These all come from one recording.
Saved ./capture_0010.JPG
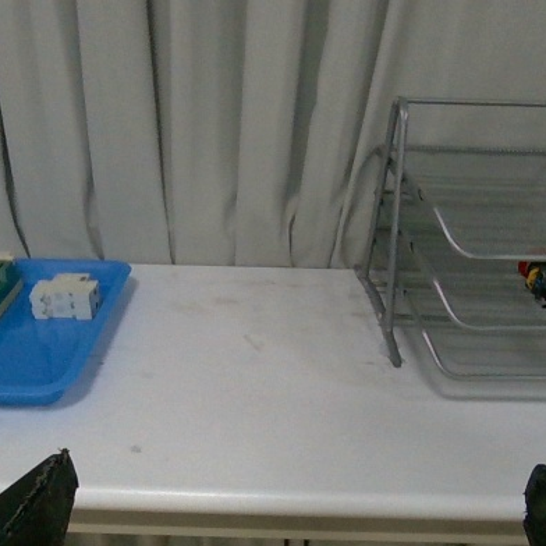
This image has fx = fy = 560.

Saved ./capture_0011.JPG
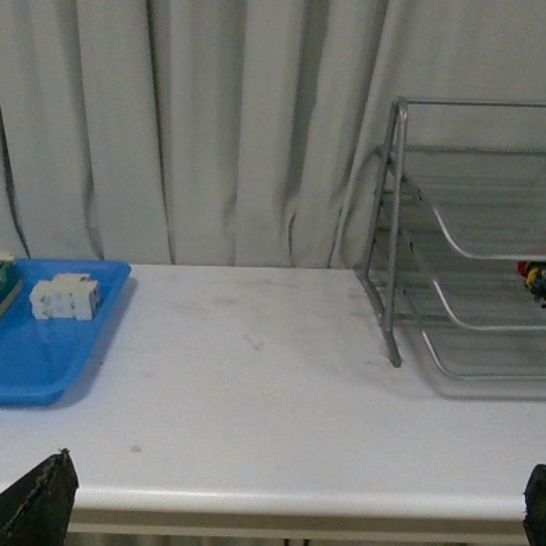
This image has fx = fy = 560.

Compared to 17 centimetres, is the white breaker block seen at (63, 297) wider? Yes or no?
no

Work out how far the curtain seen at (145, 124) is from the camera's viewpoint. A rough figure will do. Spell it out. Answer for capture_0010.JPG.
seventy-two centimetres

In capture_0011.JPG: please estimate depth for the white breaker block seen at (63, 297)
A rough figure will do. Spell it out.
sixty-eight centimetres

